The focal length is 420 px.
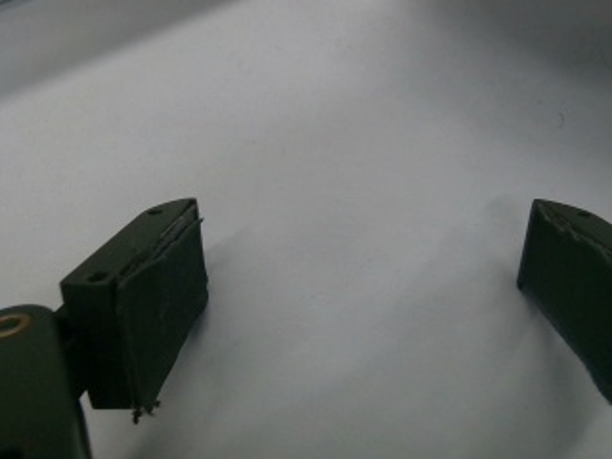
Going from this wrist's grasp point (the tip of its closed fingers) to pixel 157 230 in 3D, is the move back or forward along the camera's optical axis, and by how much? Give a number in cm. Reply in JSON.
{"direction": "back", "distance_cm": 3.3}

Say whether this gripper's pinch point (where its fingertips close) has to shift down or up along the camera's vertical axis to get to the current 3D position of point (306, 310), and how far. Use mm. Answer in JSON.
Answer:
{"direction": "down", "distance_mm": 18}

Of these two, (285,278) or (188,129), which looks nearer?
(285,278)

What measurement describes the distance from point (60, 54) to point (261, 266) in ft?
0.34

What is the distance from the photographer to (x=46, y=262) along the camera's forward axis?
0.11 m

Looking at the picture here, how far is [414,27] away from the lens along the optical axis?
0.14 metres

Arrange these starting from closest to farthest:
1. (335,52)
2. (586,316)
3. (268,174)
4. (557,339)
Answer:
1. (586,316)
2. (557,339)
3. (268,174)
4. (335,52)

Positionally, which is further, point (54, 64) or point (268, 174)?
point (54, 64)

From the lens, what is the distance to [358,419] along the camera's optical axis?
0.298 feet

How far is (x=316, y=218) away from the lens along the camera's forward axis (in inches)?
4.44

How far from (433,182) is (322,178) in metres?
0.03

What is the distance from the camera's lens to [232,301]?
10.4 cm

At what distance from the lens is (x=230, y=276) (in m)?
0.11

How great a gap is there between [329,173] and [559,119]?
0.07 meters

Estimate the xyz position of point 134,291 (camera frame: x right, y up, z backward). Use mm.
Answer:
(-26, -10, -66)

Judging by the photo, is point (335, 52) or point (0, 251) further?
point (335, 52)

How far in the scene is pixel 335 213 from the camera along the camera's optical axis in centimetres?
11.3

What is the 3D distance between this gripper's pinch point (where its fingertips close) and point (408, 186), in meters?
0.02

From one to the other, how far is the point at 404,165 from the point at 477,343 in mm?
53

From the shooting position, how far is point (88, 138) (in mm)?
128

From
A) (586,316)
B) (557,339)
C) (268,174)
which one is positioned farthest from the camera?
(268,174)

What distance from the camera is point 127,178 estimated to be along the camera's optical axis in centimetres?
12.1

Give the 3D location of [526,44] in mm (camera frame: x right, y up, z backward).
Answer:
(77, 64, -138)

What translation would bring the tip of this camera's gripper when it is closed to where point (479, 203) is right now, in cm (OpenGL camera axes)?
(3.0, 0.9, -0.2)

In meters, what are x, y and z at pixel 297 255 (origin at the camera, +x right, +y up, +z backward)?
(-0.002, -0.007, -0.109)

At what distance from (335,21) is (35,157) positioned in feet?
0.35

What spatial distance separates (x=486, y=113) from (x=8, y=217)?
0.462ft
